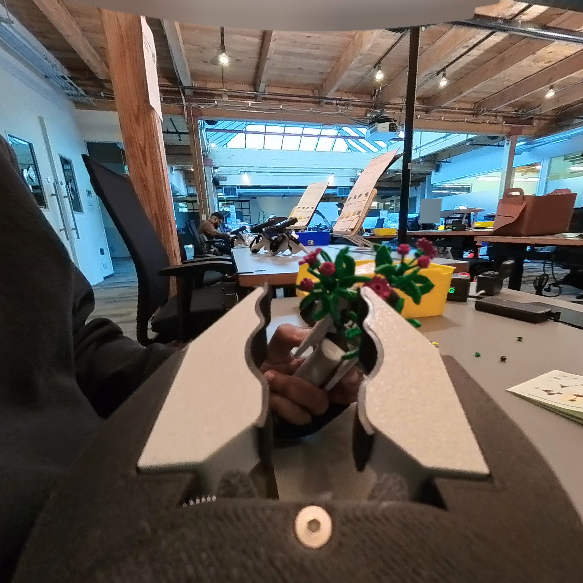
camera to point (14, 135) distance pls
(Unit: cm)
393 centimeters
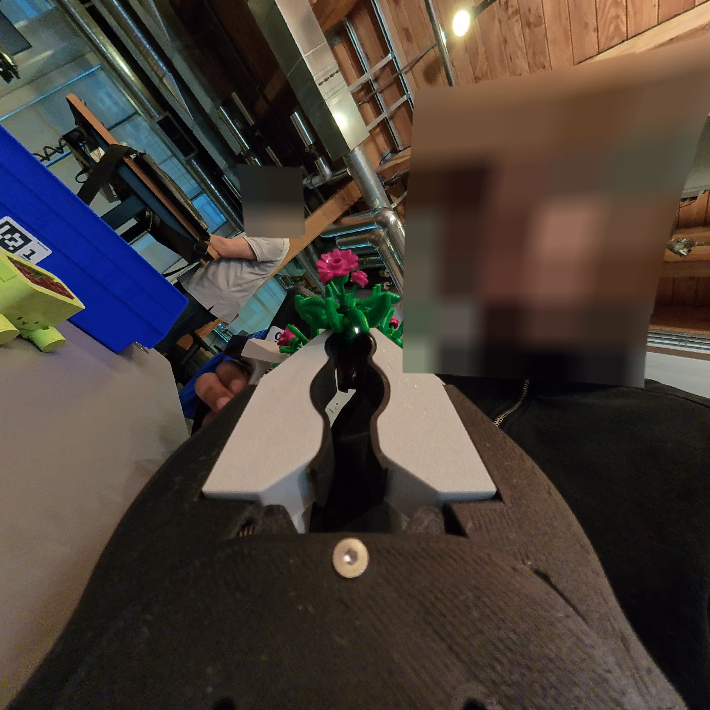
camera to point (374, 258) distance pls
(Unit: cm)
359 centimeters
